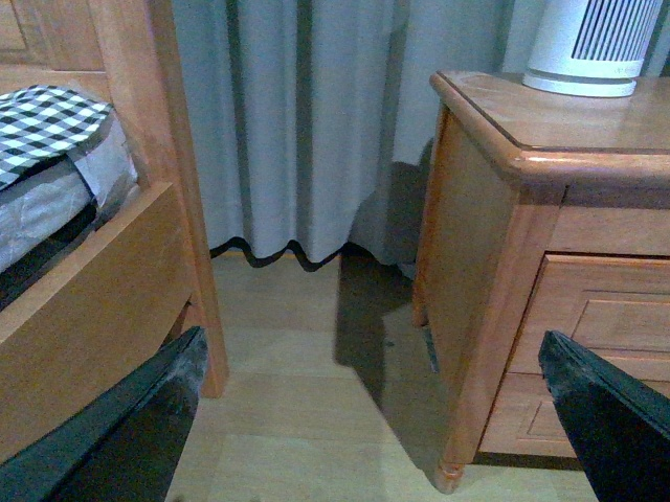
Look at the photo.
Input: what is distance of the nightstand at (492, 241) to the camera
Output: approx. 393 mm
Input: How far back from the lens is pixel (462, 38)?
Output: approx. 749 mm
Input: Can you tell me whether pixel (338, 379) or pixel (369, 472) is closer to the camera?
Output: pixel (369, 472)
